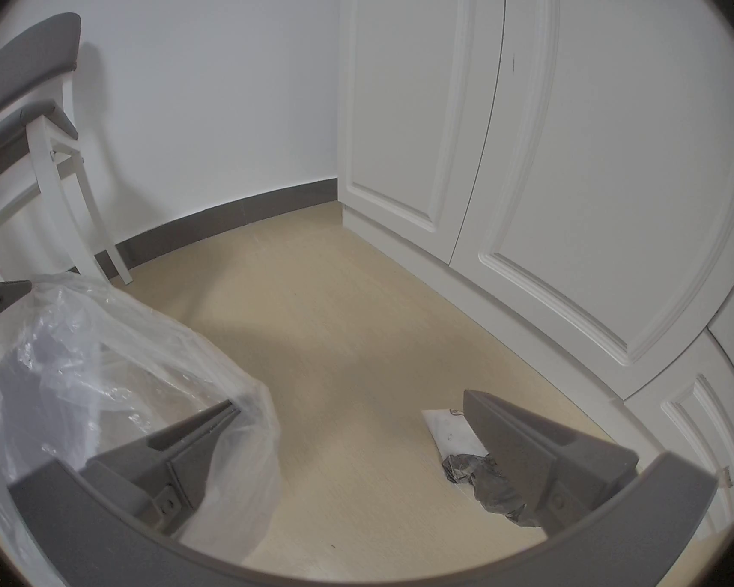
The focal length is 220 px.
Q: Depth to the spot at pixel column 467, row 208, please.
A: around 33.0 cm
Q: Camera-to-spot at pixel column 156, row 276 range?
A: around 46.3 cm
Q: Judging by depth only, is the spot at pixel column 542, row 167 nearer to the viewer than the spot at pixel column 351, row 317? Answer yes or no.
A: yes
Q: Tell me how much more distant the spot at pixel column 268, row 171 is than the spot at pixel column 309, row 466.
A: around 38.8 cm
Q: What's the depth to the spot at pixel column 311, row 288?
A: around 47.7 cm
Q: Let me check the distance from the spot at pixel column 156, row 276 to the spot at pixel column 467, row 208.
A: around 76.6 cm
